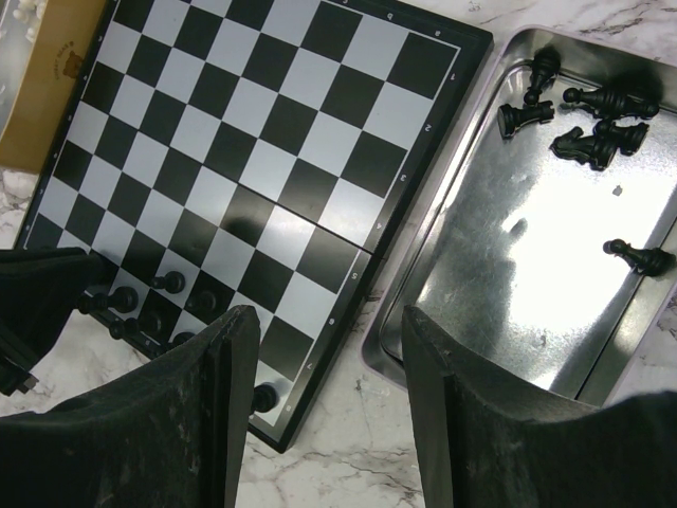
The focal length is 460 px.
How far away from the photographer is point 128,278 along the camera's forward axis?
0.34m

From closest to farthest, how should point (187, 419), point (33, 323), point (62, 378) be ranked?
point (187, 419) < point (33, 323) < point (62, 378)

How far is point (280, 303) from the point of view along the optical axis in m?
0.29

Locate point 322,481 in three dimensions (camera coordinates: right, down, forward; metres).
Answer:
(-0.011, 0.149, 0.300)

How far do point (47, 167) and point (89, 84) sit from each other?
7.5cm

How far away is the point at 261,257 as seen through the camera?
11.77 inches

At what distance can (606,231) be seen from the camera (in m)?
0.24

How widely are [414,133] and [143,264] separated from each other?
20.9cm

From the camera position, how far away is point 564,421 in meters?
0.04

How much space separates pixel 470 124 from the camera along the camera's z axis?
269 mm

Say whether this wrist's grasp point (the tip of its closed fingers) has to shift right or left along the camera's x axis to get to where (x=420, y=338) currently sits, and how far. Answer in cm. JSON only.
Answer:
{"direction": "right", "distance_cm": 2.3}

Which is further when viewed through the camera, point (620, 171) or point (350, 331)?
point (350, 331)

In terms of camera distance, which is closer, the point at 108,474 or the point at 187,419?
the point at 108,474

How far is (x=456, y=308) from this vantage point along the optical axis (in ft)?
0.89

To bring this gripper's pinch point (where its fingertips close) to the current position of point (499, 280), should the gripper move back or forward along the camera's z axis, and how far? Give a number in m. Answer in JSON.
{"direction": "forward", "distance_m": 0.113}

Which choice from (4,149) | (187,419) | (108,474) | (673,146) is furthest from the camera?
(4,149)

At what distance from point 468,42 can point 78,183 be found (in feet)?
0.97

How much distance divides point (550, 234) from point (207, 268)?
0.22 metres

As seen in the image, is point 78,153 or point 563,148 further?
point 78,153

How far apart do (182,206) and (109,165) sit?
0.243 ft

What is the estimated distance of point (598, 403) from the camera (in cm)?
21.8

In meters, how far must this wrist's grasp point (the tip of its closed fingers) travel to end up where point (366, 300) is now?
0.14

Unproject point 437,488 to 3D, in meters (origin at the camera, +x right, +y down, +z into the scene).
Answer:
(0.020, 0.047, 0.091)

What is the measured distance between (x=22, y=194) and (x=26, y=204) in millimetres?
11

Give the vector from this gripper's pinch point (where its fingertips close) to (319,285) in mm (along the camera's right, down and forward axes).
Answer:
(-8, 0, 136)

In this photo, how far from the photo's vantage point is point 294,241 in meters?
0.29

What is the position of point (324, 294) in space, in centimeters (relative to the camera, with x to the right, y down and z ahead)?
(-0.9, 2.5, 28.5)
